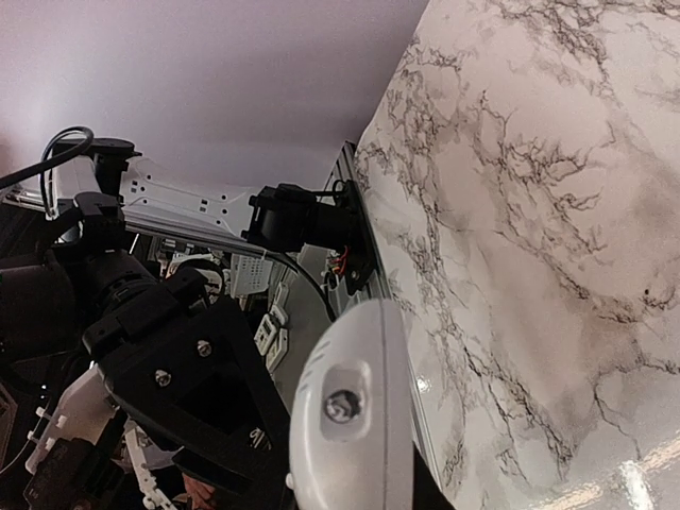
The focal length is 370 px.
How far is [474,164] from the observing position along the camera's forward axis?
11.85 inches

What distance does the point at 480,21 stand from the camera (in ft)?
1.03

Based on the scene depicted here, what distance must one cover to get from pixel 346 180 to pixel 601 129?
432mm

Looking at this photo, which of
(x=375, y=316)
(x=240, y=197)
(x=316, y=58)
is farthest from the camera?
(x=316, y=58)

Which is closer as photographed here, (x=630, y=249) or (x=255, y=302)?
(x=630, y=249)

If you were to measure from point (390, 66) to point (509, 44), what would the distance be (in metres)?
0.32

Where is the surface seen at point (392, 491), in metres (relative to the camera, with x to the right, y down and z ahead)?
(0.009, 0.036, 0.047)

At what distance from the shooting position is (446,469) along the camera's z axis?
24.4cm

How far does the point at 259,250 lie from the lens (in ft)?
2.63

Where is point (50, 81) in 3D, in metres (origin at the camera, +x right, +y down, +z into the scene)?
(-0.518, -0.315, 0.484)

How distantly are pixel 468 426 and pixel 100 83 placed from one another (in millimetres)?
720

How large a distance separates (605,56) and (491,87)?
0.12m

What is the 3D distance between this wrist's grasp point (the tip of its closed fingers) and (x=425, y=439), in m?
0.23

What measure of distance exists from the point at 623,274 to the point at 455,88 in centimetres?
27.0

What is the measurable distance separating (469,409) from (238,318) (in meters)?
0.19

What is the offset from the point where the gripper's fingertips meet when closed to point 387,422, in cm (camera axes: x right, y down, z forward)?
(0.6, -2.5, -4.2)

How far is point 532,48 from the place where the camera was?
0.24 meters

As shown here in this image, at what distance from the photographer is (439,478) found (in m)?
0.25

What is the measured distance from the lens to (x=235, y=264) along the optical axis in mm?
1175

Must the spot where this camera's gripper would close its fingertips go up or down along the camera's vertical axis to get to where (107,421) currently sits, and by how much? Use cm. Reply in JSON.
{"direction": "down", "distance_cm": 3.5}

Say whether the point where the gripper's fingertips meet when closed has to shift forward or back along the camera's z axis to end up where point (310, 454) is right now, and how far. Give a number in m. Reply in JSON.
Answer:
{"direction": "back", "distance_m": 0.045}

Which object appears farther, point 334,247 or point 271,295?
point 271,295

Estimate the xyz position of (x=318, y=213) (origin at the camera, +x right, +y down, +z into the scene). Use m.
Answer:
(-0.018, -0.053, 0.491)

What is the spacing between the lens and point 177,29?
1.557 ft

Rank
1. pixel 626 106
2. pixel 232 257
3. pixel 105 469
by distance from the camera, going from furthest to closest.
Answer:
1. pixel 232 257
2. pixel 626 106
3. pixel 105 469

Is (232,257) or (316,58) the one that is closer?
(316,58)

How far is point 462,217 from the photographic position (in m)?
0.30
